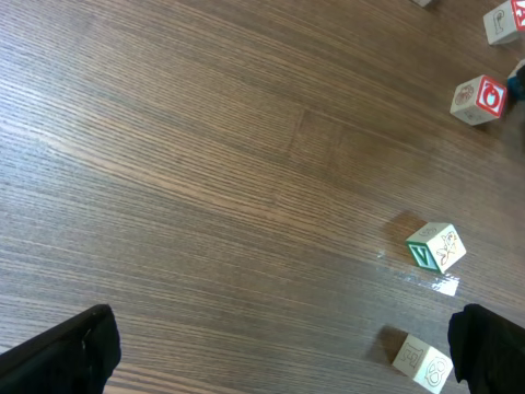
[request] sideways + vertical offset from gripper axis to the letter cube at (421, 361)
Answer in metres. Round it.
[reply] 0.11 right, 0.17 down
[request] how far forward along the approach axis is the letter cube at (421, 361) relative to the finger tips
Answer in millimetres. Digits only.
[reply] 122
